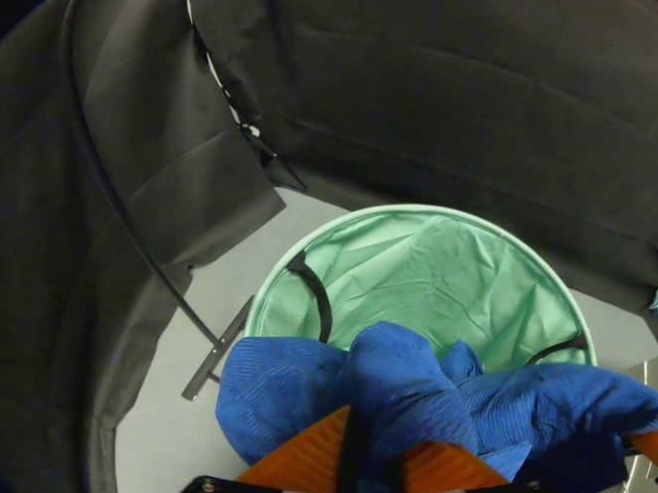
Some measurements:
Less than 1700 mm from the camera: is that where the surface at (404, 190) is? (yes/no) yes
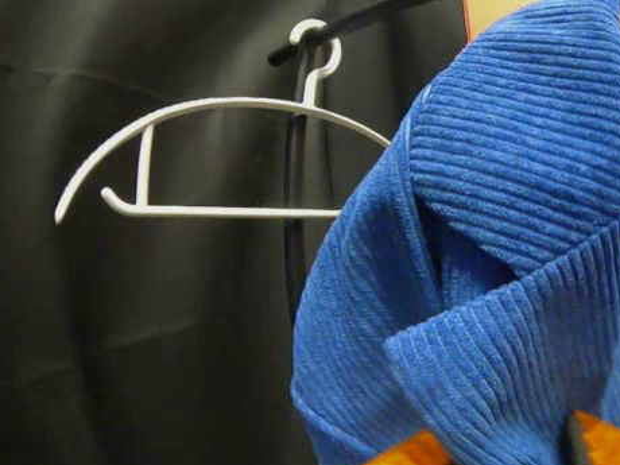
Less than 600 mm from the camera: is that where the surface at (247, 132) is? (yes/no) no
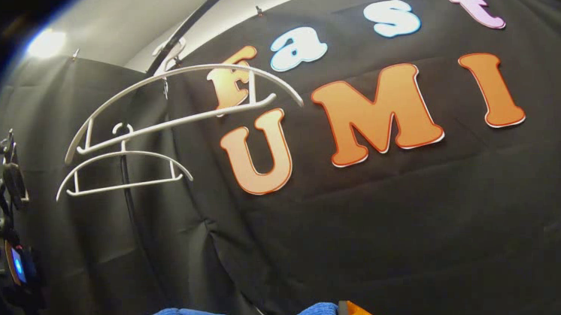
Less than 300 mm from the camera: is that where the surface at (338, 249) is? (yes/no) no
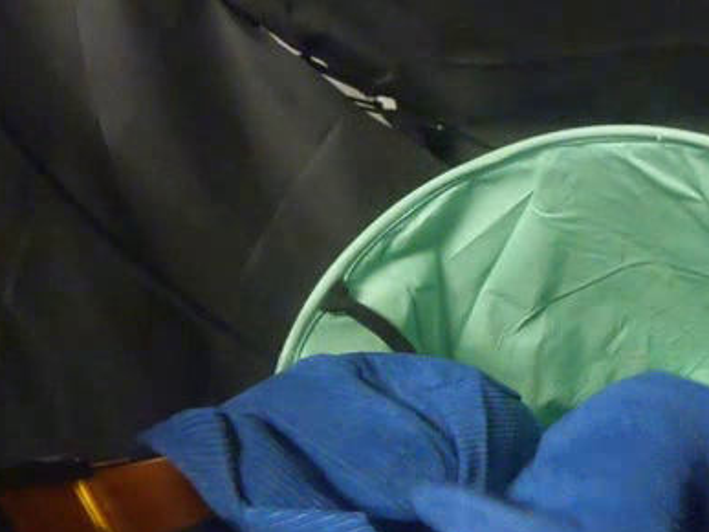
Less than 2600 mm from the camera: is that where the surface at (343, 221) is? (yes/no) yes
